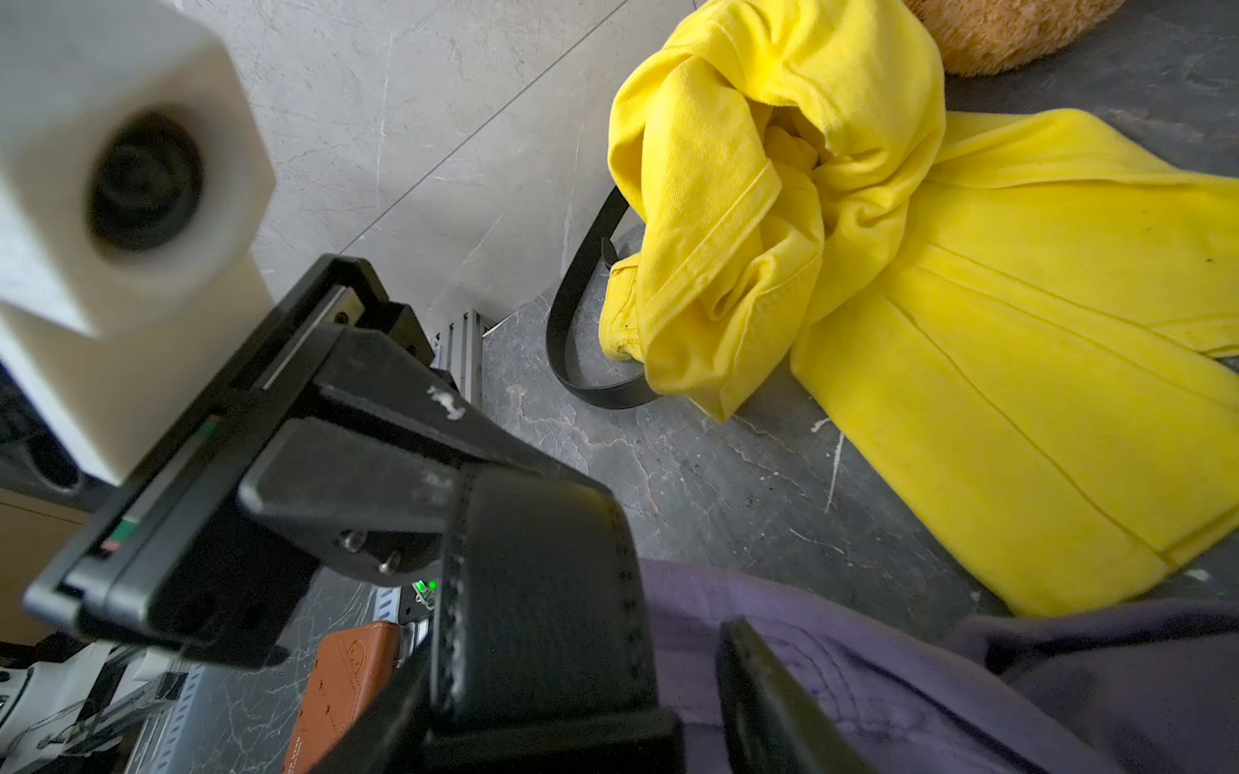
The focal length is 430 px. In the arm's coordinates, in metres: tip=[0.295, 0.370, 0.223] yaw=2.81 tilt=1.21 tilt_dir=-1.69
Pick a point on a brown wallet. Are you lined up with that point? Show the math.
Brown wallet: at (355, 662)
Spot straight below the gripper: (786, 716)
Offset right in the image ≈ -0.355 m
Offset up in the image ≈ 0.046 m
Image right, in the arm's axes = (cos(yaw), sin(yaw)) = (cos(2.81), sin(2.81)) = (-0.946, 0.326)
Image up, in the arm's axes = (-sin(yaw), cos(yaw)) = (-0.326, -0.946)
Move = offset right · image right + offset up · image up = -0.355 · (-0.946, 0.326) + 0.046 · (-0.326, -0.946) = (0.321, -0.159) m
New position = tip + move = (0.295, 0.370) + (0.321, -0.159) = (0.616, 0.211) m
Length of the move = √(0.321² + (-0.159)²) = 0.358 m
Lined up (within 0.02 m)? 0.358 ≥ 0.02, so no
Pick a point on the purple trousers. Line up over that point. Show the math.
Purple trousers: at (1107, 691)
Spot straight below the gripper: (786, 716)
Offset right in the image ≈ 0.126 m
Offset up in the image ≈ 0.002 m
Image right, in the arm's axes = (cos(yaw), sin(yaw)) = (cos(2.81), sin(2.81)) = (-0.946, 0.326)
Image up, in the arm's axes = (-sin(yaw), cos(yaw)) = (-0.326, -0.946)
Move = offset right · image right + offset up · image up = 0.126 · (-0.946, 0.326) + 0.002 · (-0.326, -0.946) = (-0.120, 0.039) m
New position = tip + move = (0.295, 0.370) + (-0.120, 0.039) = (0.175, 0.409) m
Length of the move = √((-0.120)² + 0.039²) = 0.126 m
Lined up before moving (within 0.02 m)? 0.126 ≥ 0.02, so no
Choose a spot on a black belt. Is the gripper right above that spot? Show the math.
Black belt: at (630, 393)
Spot straight below the gripper: (786, 716)
Offset right in the image ≈ -0.073 m
Offset up in the image ≈ 0.221 m
Image right, in the arm's axes = (cos(yaw), sin(yaw)) = (cos(2.81), sin(2.81)) = (-0.946, 0.326)
Image up, in the arm's axes = (-sin(yaw), cos(yaw)) = (-0.326, -0.946)
Move = offset right · image right + offset up · image up = -0.073 · (-0.946, 0.326) + 0.221 · (-0.326, -0.946) = (-0.003, -0.233) m
New position = tip + move = (0.295, 0.370) + (-0.003, -0.233) = (0.292, 0.137) m
Length of the move = √((-0.003)² + (-0.233)²) = 0.233 m
Lined up (within 0.02 m)? 0.233 ≥ 0.02, so no
